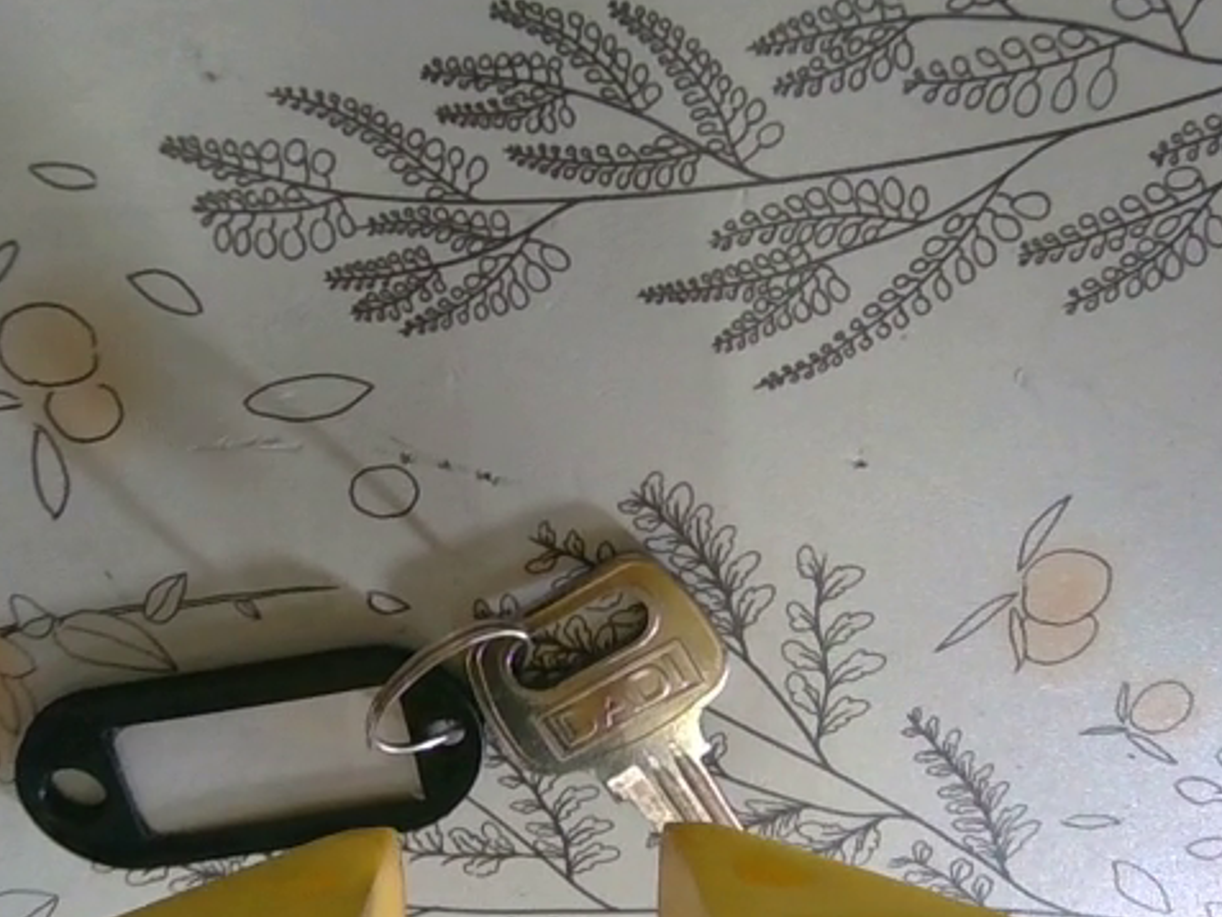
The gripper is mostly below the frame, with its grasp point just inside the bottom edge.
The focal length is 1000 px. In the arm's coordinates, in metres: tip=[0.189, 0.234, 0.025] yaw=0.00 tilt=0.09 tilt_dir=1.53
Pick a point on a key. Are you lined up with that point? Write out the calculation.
Key: at (593, 680)
Spot straight below the gripper: (532, 781)
Offset right in the picture ≈ 0.006 m
Offset up in the picture ≈ 0.014 m
Picture right, in the arm's axes = (cos(yaw), sin(yaw)) = (cos(0.00), sin(0.00)) = (1.000, 0.000)
Picture up, in the arm's axes = (-sin(yaw), cos(yaw)) = (0.000, 1.000)
Move = offset right * picture right + offset up * picture up = 0.006 * (1.000, 0.000) + 0.014 * (0.000, 1.000) = (0.006, 0.014) m
New position = tip + move = (0.189, 0.234) + (0.006, 0.014) = (0.195, 0.248) m
Length of the move = sqrt(0.006^2 + 0.014^2) = 0.015 m
Lined up (within 0.02 m)? 0.015 < 0.02, so yes
